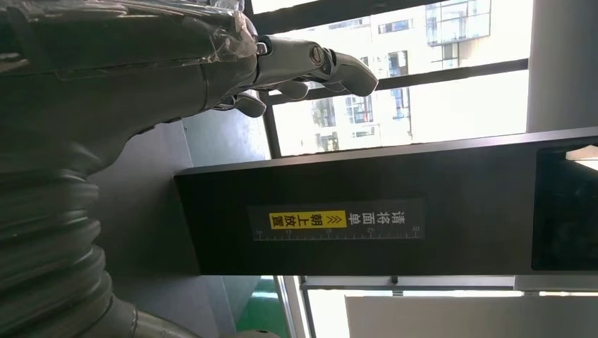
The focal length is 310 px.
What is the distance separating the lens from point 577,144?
255 millimetres
